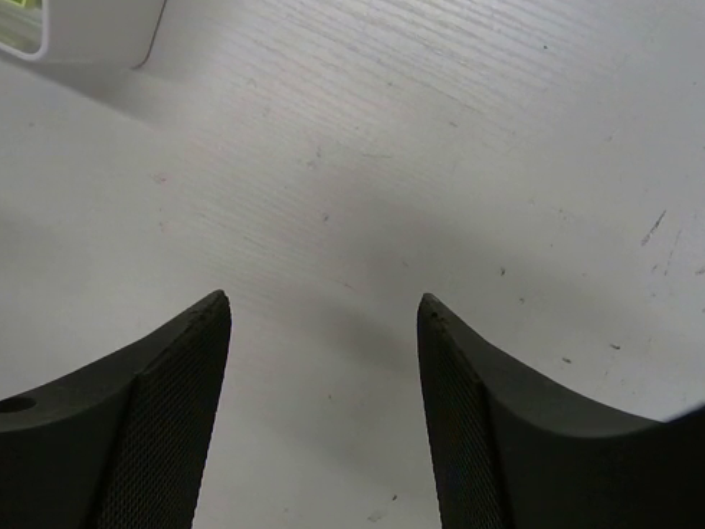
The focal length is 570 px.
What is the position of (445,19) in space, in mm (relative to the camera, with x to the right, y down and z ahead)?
(38, -100, 226)

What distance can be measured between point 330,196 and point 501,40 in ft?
0.316

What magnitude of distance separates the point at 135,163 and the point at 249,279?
0.074 m

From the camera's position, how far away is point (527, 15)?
22.3 cm

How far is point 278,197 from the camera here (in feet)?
0.829

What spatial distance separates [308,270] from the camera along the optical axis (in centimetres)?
26.0

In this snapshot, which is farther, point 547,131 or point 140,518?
point 547,131

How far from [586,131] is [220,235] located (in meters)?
0.166

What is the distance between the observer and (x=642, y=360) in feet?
0.842

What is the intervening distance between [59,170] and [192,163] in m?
0.065

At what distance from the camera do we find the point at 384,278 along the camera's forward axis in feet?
0.847

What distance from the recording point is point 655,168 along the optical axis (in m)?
0.234

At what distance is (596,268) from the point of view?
24.8 cm

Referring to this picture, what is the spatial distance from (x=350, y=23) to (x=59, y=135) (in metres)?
0.142

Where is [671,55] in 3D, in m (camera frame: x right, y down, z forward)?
(0.128, -0.084, 0.222)

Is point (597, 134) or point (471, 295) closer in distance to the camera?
point (597, 134)

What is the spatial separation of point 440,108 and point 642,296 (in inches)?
4.78

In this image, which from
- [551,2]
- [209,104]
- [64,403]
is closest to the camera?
[64,403]

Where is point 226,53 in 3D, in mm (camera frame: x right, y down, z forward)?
(-54, -91, 238)

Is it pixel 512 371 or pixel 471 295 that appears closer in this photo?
pixel 512 371

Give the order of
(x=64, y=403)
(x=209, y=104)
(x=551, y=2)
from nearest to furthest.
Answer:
(x=64, y=403) < (x=551, y=2) < (x=209, y=104)

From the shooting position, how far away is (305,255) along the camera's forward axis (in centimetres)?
25.9

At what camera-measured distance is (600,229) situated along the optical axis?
24.3cm
